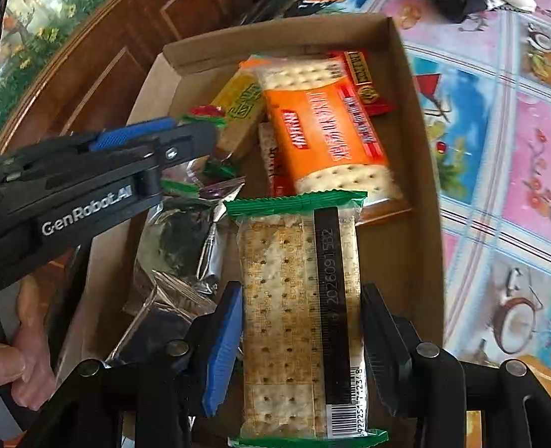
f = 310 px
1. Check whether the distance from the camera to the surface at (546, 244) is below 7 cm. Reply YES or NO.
NO
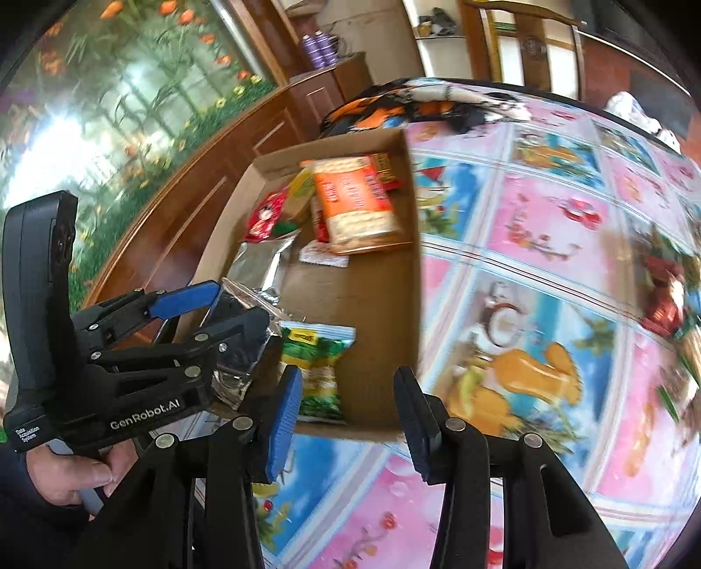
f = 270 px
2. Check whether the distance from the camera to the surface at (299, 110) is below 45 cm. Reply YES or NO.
NO
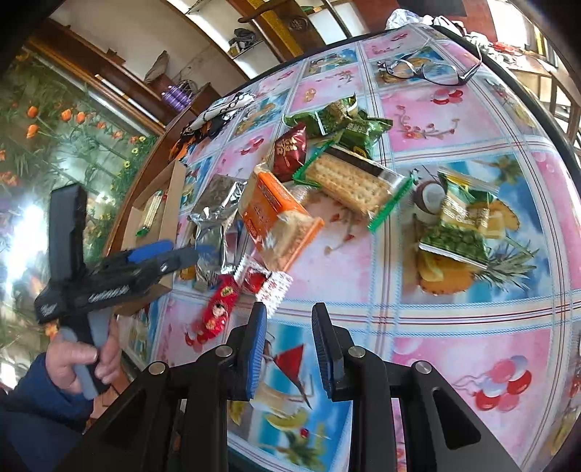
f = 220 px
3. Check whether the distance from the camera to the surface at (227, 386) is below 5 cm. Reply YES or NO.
NO
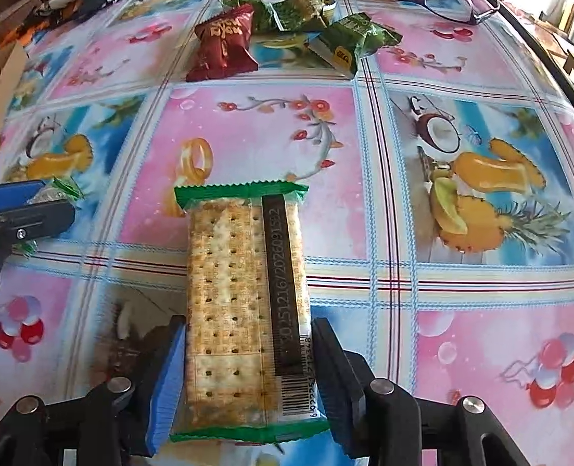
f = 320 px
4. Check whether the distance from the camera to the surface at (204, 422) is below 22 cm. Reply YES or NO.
YES
